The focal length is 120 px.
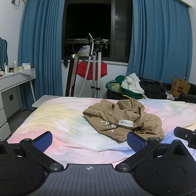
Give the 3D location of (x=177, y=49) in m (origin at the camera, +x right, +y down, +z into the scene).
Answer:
(1.469, -0.912, 1.618)

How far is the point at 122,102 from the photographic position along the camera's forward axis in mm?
603

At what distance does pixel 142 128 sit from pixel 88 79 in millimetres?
1232

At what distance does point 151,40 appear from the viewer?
1.60 metres

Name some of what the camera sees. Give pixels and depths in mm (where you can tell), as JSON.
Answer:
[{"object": "crumpled tan garment", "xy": [124, 119], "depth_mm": 465}, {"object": "paper bag", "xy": [180, 88], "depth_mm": 1596}, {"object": "pastel bedsheet", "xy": [64, 120], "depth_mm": 474}, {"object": "garment steamer stand", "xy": [94, 69]}]

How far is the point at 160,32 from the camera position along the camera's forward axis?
154.3 centimetres

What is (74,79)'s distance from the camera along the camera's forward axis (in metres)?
1.34

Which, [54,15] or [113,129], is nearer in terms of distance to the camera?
[113,129]

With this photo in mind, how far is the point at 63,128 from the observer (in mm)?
427

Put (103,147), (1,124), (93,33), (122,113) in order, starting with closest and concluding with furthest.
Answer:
(103,147) < (122,113) < (1,124) < (93,33)

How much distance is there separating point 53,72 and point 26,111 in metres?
0.94

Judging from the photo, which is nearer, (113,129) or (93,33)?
(113,129)

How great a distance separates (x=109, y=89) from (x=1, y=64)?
1.79 metres

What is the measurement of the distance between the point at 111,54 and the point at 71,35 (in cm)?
87.8

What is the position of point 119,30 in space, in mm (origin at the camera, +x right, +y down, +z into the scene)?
(413, -1203, 1792)

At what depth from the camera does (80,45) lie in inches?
84.67

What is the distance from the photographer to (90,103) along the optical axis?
63.9 centimetres

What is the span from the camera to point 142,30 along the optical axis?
1.54 meters
